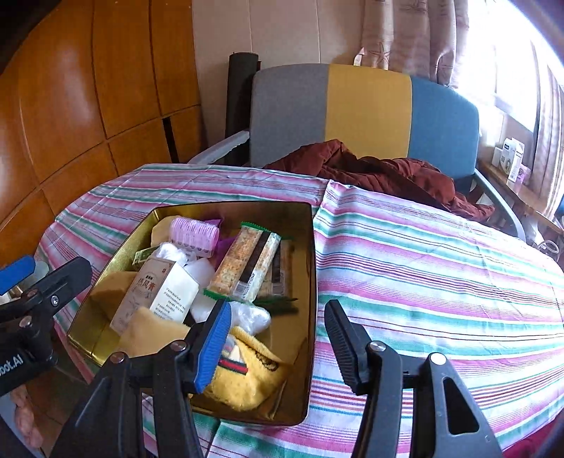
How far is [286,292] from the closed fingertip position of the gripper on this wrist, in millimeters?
109

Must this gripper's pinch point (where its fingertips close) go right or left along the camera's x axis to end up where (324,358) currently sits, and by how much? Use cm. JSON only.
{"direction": "right", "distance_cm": 4.6}

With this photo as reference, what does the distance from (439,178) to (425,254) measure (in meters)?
0.329

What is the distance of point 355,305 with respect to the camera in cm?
23.9

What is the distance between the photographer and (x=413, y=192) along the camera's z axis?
18.22 inches

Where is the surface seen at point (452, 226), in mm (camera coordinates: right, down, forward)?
(371, -41, 346)

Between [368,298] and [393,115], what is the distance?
0.863m

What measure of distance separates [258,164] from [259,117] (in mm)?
250

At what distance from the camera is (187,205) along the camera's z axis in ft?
1.111

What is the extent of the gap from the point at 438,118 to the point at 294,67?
2.271ft

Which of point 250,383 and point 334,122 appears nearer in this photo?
point 250,383

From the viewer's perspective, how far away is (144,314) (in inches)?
5.75

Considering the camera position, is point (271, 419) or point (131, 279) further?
point (131, 279)

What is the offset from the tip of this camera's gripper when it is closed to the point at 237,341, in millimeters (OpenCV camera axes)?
(-33, 42, 36)

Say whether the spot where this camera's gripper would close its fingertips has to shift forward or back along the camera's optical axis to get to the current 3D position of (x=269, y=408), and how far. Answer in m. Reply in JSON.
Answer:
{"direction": "forward", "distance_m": 0.020}

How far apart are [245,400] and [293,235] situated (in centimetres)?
24.7

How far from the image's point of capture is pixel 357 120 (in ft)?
2.542

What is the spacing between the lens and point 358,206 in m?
0.392

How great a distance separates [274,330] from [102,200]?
27.41 inches

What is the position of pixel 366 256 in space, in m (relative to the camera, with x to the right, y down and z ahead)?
(0.131, 0.015, 0.298)

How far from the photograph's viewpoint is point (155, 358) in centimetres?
6.5

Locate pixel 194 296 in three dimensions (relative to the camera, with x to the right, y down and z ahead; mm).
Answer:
(-93, 57, 227)

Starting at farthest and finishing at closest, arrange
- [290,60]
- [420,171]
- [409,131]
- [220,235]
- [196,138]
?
1. [196,138]
2. [290,60]
3. [409,131]
4. [420,171]
5. [220,235]

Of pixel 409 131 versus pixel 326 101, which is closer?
pixel 409 131

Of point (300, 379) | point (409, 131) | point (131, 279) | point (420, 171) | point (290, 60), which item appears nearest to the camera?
point (300, 379)

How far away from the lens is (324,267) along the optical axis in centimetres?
29.7

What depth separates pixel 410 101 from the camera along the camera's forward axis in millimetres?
641
